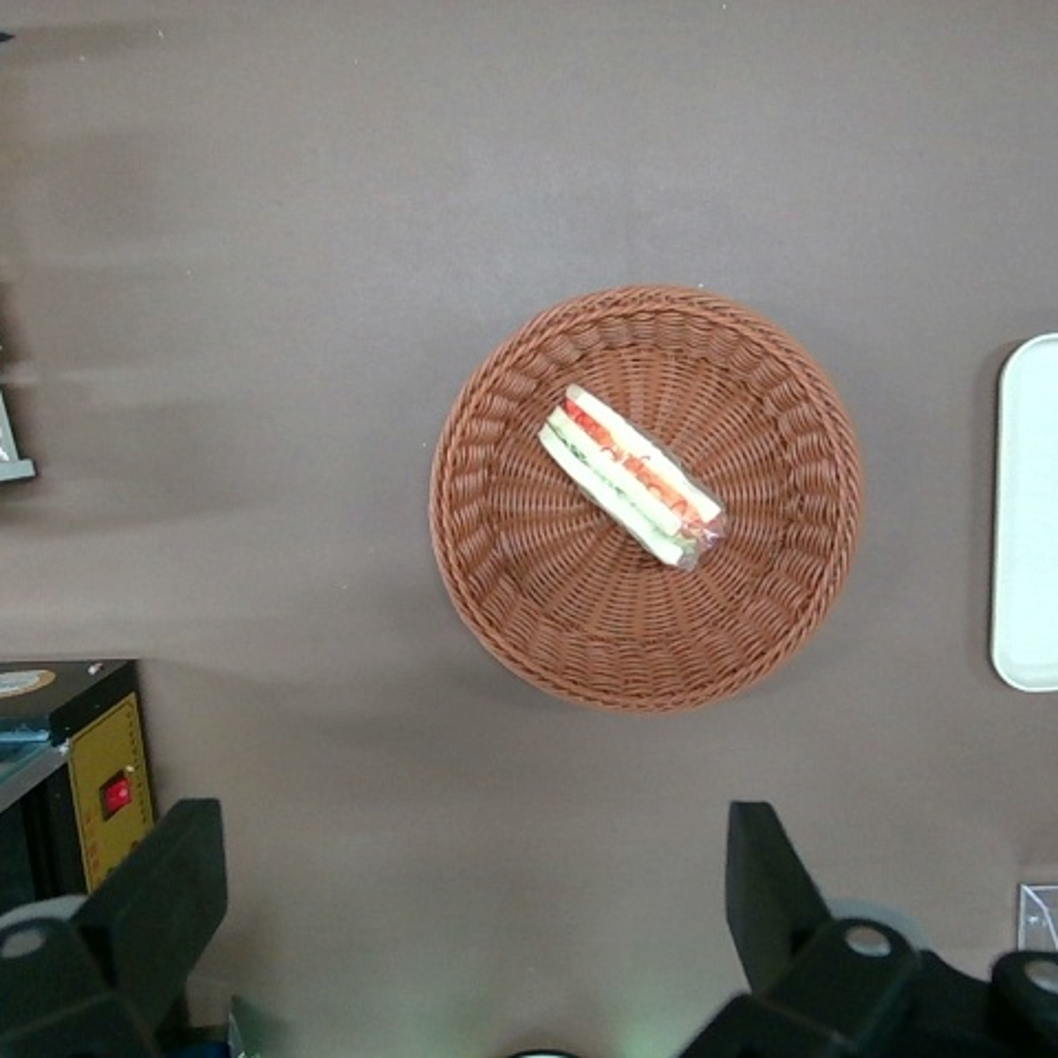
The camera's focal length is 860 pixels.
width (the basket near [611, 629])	28.8 cm.
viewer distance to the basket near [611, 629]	64.2 cm.
